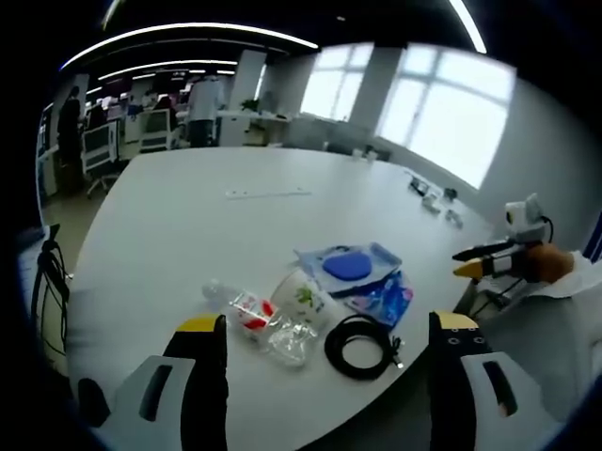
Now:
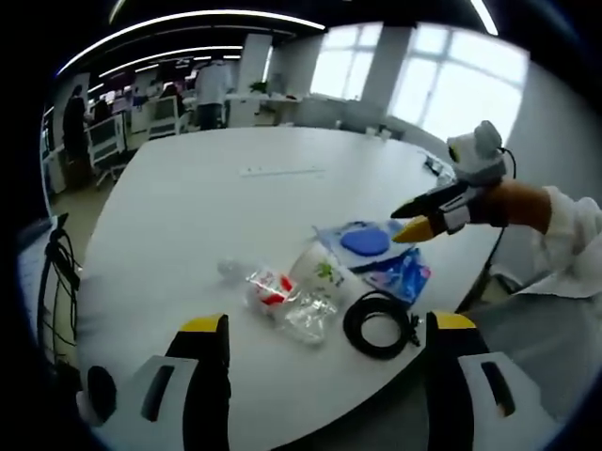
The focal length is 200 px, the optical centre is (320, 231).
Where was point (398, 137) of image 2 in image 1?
[384, 158]
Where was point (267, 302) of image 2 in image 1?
[249, 326]
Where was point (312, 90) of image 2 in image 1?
[302, 110]
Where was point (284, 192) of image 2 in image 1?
[269, 215]
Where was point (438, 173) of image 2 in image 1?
[424, 193]
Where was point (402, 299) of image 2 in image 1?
[383, 322]
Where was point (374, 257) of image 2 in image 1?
[355, 282]
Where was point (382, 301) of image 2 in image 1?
[363, 324]
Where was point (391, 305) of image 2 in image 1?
[373, 328]
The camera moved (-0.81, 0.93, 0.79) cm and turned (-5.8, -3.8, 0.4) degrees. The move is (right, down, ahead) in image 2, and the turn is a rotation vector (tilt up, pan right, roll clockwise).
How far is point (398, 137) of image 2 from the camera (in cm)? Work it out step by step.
In image 1: (384, 158)
Lens distortion: too large to triangulate
Estimated depth ≈ 244.3 cm
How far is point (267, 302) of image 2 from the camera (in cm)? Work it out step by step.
In image 1: (249, 326)
Lens distortion: too large to triangulate
Estimated depth ≈ 22.3 cm
